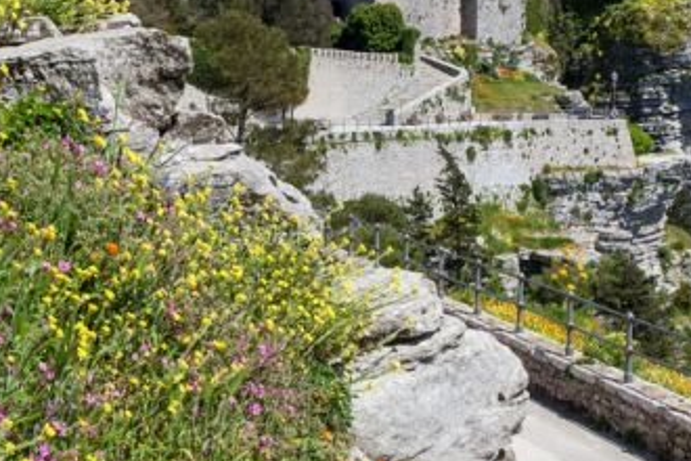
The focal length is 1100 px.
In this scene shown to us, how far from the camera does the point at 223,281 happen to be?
640 centimetres

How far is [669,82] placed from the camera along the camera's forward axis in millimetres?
58164

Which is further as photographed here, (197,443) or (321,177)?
(321,177)

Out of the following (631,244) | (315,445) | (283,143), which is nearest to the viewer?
(315,445)

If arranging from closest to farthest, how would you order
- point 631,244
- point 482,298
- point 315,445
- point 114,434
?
point 114,434 → point 315,445 → point 482,298 → point 631,244

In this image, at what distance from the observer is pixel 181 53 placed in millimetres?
9195

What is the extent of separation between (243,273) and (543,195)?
41524 mm

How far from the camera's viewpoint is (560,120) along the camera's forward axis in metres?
48.8

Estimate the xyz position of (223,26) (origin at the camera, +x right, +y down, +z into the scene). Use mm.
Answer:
(-3995, -6662, 35358)

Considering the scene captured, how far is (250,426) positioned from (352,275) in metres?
2.66

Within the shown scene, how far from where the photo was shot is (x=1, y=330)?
496 centimetres

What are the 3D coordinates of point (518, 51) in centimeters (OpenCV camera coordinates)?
(1057, -1098, 6697)

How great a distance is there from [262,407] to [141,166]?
1990mm

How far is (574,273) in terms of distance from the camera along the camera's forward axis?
105 feet

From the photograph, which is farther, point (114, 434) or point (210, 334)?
point (210, 334)

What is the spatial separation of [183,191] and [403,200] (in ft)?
111

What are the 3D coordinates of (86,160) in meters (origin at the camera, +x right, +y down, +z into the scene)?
(-1.60, -0.43, 6.71)

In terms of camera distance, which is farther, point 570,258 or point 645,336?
point 570,258

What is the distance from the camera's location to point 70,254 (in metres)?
5.96

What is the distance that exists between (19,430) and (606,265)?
110ft

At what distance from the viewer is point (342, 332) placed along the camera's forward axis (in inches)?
278

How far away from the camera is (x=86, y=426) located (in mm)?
4676

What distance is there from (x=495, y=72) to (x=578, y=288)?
32.7 meters
